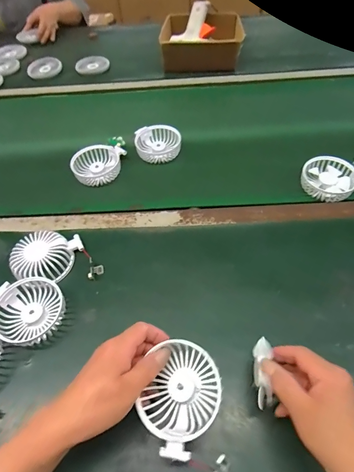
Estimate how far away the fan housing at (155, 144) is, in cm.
62.7
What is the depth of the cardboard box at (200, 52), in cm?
84.6
